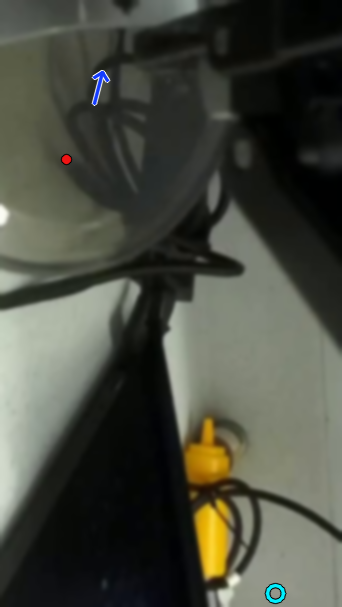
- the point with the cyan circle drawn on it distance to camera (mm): 715
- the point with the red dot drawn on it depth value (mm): 178
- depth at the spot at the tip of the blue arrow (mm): 178
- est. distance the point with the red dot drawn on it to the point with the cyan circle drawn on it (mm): 607
